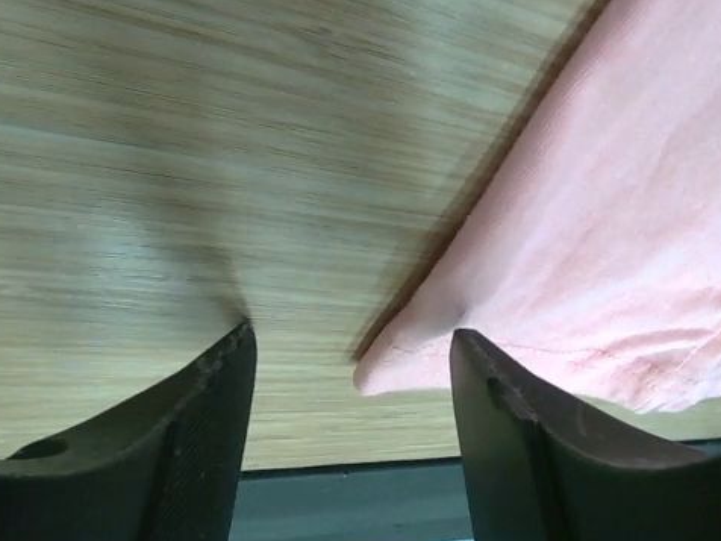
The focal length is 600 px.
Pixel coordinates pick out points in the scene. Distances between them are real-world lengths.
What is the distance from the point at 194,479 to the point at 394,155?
2.70 inches

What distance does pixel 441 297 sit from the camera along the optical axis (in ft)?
0.490

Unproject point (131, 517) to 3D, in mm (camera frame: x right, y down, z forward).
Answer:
(-26, 28, 68)

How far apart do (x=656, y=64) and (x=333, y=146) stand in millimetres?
61

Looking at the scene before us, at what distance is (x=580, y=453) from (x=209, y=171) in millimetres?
77

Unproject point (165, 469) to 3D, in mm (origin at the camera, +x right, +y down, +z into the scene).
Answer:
(-26, 27, 80)

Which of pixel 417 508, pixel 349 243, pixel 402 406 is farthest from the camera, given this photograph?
pixel 417 508

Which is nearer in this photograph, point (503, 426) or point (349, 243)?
point (503, 426)

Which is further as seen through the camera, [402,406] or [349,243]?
[402,406]

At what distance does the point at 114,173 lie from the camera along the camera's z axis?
0.343 ft

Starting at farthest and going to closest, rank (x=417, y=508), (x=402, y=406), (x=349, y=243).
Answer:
(x=417, y=508) > (x=402, y=406) > (x=349, y=243)

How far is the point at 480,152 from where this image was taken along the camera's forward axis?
0.399ft

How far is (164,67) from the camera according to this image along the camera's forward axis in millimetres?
92

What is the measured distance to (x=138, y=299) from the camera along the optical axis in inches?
5.18

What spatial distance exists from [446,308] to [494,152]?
0.045 metres

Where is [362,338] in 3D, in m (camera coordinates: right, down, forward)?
(0.001, 0.019, 0.166)

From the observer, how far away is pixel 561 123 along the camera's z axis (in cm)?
11.6

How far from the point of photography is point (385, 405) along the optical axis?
0.662 feet

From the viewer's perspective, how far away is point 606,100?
0.112 meters

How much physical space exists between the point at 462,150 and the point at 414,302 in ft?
0.155

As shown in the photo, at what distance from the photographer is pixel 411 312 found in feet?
0.509

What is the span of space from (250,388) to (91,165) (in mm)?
67

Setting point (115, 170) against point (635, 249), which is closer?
point (115, 170)
